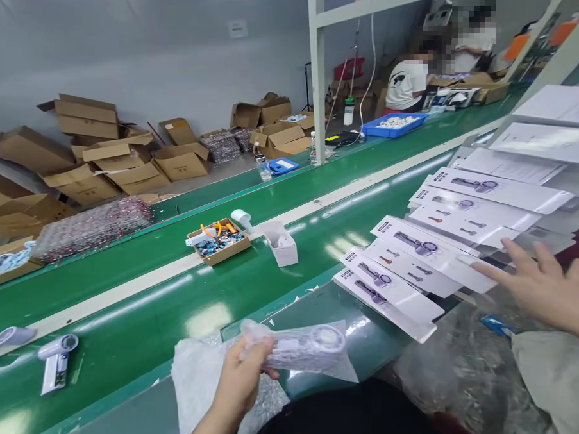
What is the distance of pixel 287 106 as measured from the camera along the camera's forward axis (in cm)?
383.0

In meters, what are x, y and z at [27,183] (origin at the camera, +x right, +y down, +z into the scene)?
(-3.581, -0.600, 2.494)

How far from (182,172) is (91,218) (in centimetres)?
192.5

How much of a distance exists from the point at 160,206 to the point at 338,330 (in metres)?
1.145

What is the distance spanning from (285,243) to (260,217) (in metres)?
0.885

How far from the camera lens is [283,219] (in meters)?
0.919

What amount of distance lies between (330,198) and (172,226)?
2.929ft

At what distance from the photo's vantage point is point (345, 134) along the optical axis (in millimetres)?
1568

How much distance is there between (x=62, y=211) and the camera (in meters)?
2.088

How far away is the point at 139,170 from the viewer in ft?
7.931

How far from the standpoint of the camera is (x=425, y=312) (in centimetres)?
49.6

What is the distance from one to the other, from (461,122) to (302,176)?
1.789 metres

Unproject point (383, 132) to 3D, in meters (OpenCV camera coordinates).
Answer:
(0.715, -0.867, 1.587)

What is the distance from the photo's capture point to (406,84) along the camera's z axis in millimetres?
2455

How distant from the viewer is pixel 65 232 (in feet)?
2.982

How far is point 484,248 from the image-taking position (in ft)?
1.724

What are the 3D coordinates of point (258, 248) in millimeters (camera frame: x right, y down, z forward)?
(-138, 180, 867)

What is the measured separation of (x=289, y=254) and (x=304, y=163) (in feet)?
3.113
